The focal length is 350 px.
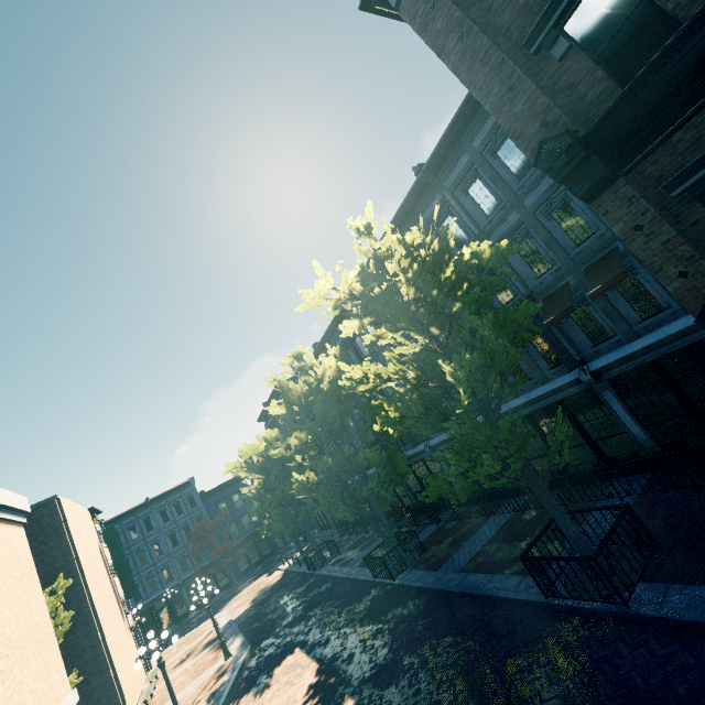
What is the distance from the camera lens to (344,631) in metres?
13.5

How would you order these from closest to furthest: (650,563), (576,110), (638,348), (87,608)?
(576,110)
(650,563)
(638,348)
(87,608)

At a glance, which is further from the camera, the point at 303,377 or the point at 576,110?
the point at 303,377

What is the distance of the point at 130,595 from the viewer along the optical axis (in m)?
24.4

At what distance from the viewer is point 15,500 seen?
12859 millimetres

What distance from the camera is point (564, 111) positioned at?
23.4 feet

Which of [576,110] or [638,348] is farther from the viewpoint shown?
[638,348]

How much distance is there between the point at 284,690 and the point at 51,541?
49.9 ft

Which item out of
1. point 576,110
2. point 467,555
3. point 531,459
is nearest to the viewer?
point 576,110

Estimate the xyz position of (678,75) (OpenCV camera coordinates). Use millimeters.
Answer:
(5234, -4455, 5668)

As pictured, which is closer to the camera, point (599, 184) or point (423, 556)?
point (599, 184)

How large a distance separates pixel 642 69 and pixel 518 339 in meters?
5.64

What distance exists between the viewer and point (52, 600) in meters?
14.6

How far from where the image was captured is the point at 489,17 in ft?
25.3

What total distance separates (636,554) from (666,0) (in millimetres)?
10752

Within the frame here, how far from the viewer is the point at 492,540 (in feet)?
43.3

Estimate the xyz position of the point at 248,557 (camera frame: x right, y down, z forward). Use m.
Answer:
(-12.75, 25.17, 43.19)

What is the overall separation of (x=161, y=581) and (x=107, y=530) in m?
19.2

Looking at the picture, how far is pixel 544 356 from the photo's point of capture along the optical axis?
13523 mm

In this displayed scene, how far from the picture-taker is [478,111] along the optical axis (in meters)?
12.3

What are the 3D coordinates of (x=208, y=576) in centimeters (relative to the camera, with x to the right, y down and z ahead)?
(-1686, 2629, 4134)

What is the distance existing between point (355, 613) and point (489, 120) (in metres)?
19.5

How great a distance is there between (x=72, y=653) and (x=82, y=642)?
484mm
